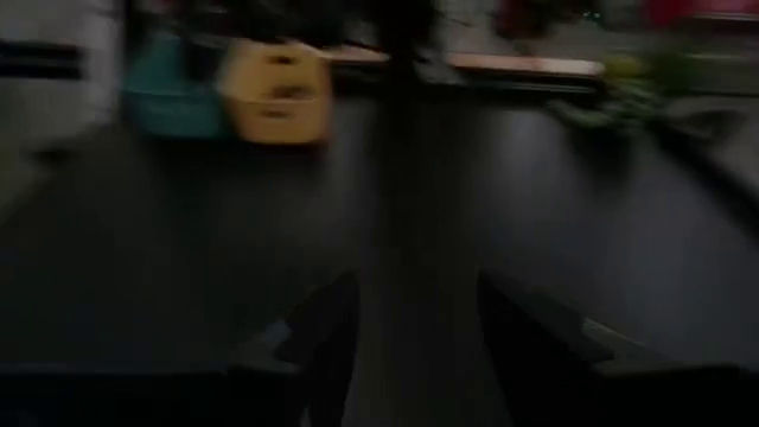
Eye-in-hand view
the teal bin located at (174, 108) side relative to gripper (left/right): left
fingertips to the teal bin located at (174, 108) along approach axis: 30.9 centimeters
